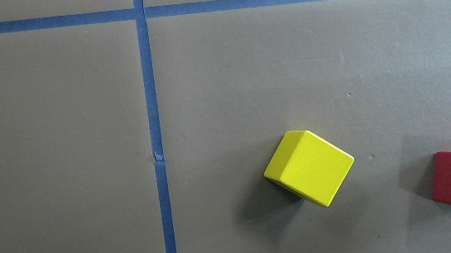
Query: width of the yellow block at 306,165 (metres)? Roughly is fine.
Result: Approximately 0.06 metres.
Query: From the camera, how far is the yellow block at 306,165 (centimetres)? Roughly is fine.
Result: Approximately 32 centimetres.
